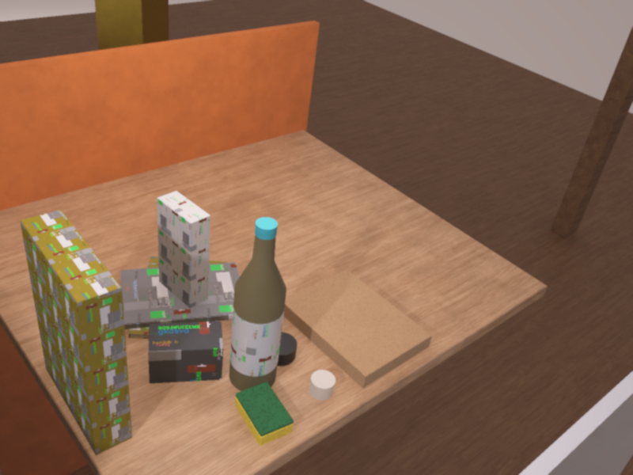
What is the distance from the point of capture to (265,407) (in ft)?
3.15

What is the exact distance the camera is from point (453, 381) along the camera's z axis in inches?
93.98

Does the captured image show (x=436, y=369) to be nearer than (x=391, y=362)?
No

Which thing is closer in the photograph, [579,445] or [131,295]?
[579,445]

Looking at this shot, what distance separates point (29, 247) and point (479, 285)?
859mm

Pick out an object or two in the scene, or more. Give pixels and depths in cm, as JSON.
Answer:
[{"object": "box", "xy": [80, 328], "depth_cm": 75.1}, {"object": "sponge", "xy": [263, 413], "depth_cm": 95.0}]

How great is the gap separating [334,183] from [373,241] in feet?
0.81

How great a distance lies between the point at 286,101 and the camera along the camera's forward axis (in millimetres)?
1705

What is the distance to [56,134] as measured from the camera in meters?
1.32

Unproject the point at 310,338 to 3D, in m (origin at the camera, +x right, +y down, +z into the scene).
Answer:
(-0.010, 0.177, 1.122)

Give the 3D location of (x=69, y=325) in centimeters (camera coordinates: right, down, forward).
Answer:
(-30.5, 10.9, 79.1)

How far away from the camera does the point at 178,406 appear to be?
0.98 metres

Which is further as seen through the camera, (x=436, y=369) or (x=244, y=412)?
(x=436, y=369)

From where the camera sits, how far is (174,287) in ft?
3.73

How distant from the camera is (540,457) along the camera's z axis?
0.74m

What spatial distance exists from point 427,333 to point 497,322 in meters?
0.20

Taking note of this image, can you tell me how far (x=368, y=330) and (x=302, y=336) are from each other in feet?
0.38

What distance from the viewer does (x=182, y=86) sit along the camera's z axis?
57.63 inches
